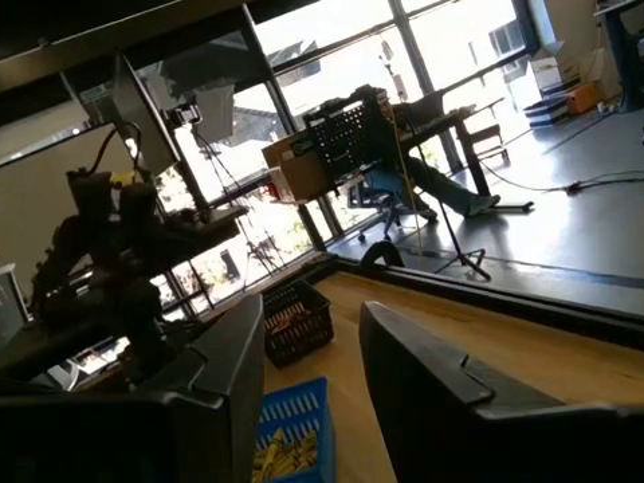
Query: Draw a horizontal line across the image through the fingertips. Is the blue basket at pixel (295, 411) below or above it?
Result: below
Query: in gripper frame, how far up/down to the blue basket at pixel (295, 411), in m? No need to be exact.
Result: down 0.23
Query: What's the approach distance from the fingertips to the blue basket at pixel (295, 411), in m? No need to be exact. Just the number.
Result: 0.22
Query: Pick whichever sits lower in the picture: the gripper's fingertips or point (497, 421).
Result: point (497, 421)
